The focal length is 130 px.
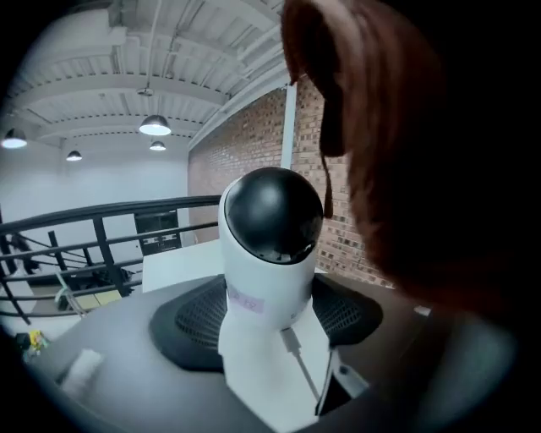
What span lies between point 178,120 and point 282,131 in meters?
3.788

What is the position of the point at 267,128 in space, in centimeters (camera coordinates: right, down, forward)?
(-3.0, -107.9, 144.3)

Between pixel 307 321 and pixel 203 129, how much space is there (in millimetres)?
4092

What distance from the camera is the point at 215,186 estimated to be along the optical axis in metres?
2.709

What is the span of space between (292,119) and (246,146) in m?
0.955

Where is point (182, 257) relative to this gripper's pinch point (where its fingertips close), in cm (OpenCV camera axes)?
(-40.8, 14.9, 38.9)

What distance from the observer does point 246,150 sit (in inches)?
70.87

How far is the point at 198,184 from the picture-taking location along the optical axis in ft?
12.407

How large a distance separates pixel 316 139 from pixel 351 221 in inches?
30.92

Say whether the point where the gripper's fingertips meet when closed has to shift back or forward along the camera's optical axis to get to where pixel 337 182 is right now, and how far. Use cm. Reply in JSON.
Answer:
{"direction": "forward", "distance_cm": 87.0}

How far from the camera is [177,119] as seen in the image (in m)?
2.819

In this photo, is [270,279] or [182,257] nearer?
[270,279]

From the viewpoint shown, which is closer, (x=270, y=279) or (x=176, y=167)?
(x=270, y=279)

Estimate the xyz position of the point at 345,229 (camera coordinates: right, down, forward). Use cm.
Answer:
(63.2, 13.7, 97.7)

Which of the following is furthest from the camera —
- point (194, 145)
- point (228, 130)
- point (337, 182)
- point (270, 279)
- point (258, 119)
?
point (194, 145)

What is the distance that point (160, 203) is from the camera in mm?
676

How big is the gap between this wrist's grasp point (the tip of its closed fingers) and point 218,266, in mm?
458

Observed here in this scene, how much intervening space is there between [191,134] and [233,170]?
13.117ft

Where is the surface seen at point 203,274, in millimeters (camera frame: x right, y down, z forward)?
(-249, 229, 420)

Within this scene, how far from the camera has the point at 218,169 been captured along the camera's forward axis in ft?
8.386

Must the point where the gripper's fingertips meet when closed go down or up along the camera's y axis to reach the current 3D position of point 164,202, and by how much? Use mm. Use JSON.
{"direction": "up", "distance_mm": 124}

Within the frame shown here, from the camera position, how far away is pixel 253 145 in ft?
5.500

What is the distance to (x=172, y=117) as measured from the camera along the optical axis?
2658mm

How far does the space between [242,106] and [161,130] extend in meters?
1.351

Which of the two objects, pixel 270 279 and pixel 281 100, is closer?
pixel 270 279

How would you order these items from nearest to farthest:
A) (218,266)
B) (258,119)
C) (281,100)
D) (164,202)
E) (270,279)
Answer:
1. (270,279)
2. (218,266)
3. (164,202)
4. (281,100)
5. (258,119)

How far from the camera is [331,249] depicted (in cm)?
107.6
